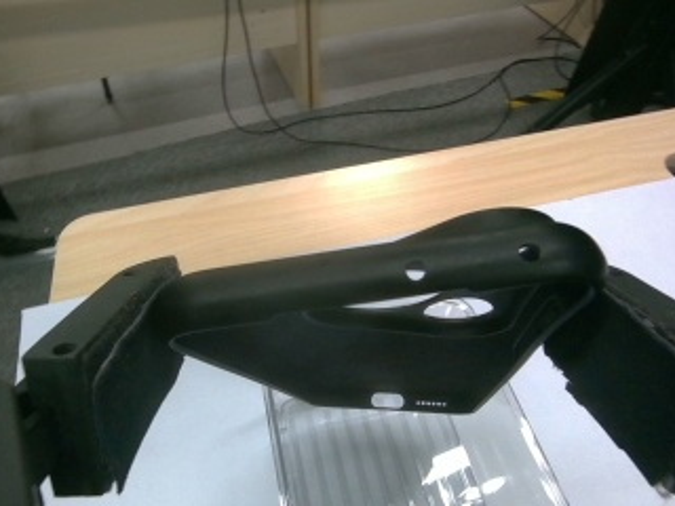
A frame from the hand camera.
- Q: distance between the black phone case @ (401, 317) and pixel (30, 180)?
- 166.3 centimetres.
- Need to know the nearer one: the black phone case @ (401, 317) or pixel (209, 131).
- The black phone case @ (401, 317).
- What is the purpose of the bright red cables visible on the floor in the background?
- The cables in the background are black, not red, and their purpose cannot be determined from the picture.
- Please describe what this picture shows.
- A black phone case is held between two dark gripper fingers above a clear, ribbed plastic container on a white sheet, which lies on a light wooden table.
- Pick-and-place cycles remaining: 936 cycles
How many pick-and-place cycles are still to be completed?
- 936 cycles
